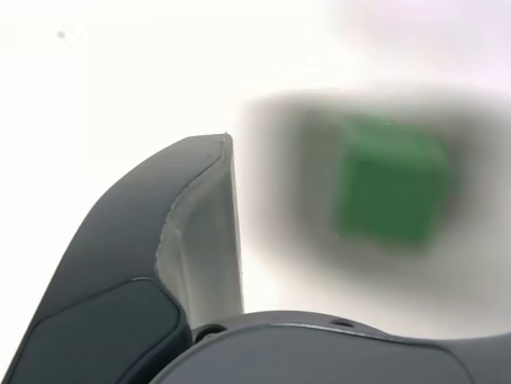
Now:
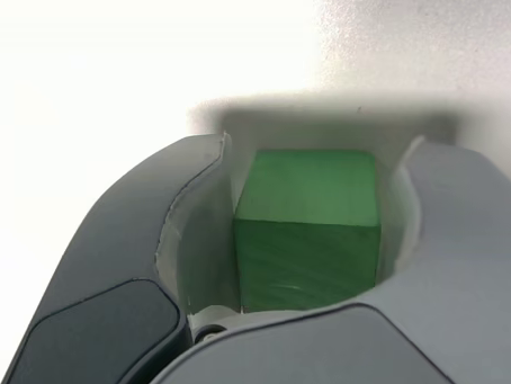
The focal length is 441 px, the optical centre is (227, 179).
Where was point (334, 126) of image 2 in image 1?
[427, 128]
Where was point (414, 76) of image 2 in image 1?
[491, 99]
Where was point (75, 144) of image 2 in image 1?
[221, 118]
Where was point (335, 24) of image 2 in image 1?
[446, 57]
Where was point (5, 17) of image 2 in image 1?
[202, 14]
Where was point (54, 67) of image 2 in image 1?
[228, 56]
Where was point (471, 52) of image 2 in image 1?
out of view
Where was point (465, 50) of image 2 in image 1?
out of view
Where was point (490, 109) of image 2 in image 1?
out of view
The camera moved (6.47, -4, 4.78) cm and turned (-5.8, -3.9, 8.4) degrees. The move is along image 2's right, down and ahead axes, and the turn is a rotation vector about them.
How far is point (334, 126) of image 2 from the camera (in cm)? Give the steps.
Same point in image 1: (427, 128)
Lens distortion: small
With the camera's turn undone = (427, 128) rotated by (5.8, 3.9, -8.4) degrees = (455, 47)
Shift in x = 455 − 334 = 121 px
Pixels from centre = 455 − 227 = 228 px
Depth = (focal length × move right − pixels from centre × move ahead) ÷ shift = (441 × 6.47 − 228 × 4.78) ÷ 121 = (2853.27 − 1089.84) ÷ 121 = 1763.43 ÷ 121 = 14.6 cm
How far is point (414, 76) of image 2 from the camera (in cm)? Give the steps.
Same point in image 1: (491, 99)
Lens distortion: small
With the camera's turn undone = (491, 99) rotated by (5.8, 3.9, -8.4) degrees = (523, 4)
Shift in x = 523 − 414 = 109 px
Pixels from centre = 523 − 227 = 296 px
Depth = (focal length × move right − pixels from centre × move ahead) ÷ shift = (441 × 6.47 − 296 × 4.78) ÷ 109 = (2853.27 − 1414.88) ÷ 109 = 1438.39 ÷ 109 = 13.2 cm
